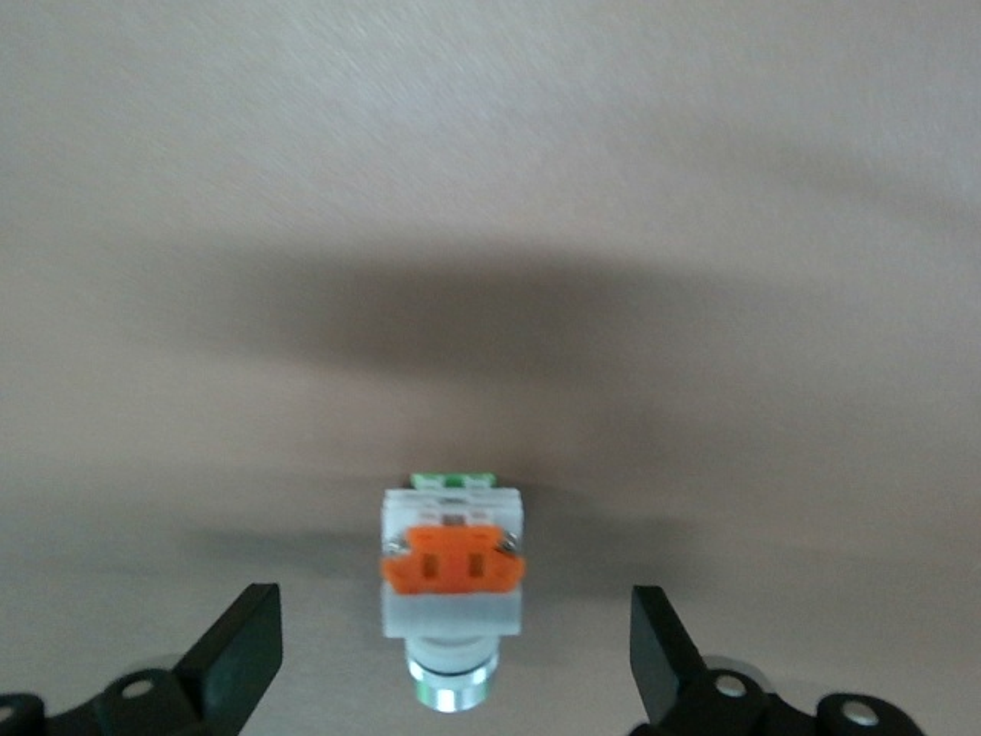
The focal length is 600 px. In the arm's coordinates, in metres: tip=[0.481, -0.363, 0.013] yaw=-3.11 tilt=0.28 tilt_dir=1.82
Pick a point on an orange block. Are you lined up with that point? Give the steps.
Orange block: pixel (454, 565)
Where the gripper would land: (458, 599)
Gap right in the image ≈ 0.000 m
Gap up in the image ≈ 0.026 m
Image right, in the arm's axes = (cos(yaw), sin(yaw)) = (cos(-3.11), sin(-3.11)) = (-1.000, -0.032)
Image up, in the arm's axes = (-sin(yaw), cos(yaw)) = (0.032, -1.000)
Move = gap right · image right + gap up · image up = 0.000 · (-1.000, -0.032) + 0.026 · (0.032, -1.000) = (0.001, -0.026) m
Goal = tip + move = (0.481, -0.363) + (0.001, -0.026) = (0.482, -0.389) m
Distance to move = √(0.001² + (-0.026)²) = 0.026 m
Lined up (within 0.02 m)? 0.026 ≥ 0.02, so no
